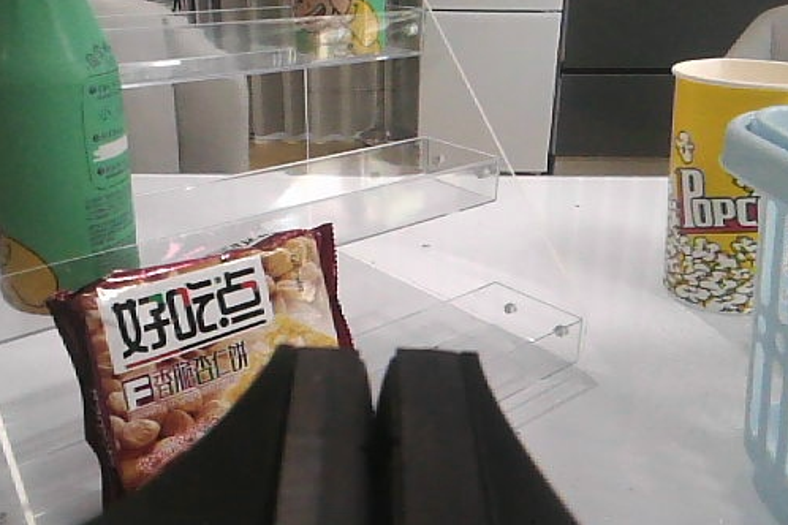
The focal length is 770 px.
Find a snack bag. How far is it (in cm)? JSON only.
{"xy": [166, 342], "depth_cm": 34.7}
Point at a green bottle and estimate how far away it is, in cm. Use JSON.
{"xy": [40, 71], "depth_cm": 33.2}
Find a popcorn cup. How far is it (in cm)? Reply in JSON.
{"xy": [712, 207], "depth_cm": 57.0}
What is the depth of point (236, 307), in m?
0.369
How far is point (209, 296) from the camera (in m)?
0.361
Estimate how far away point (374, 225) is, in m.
0.479
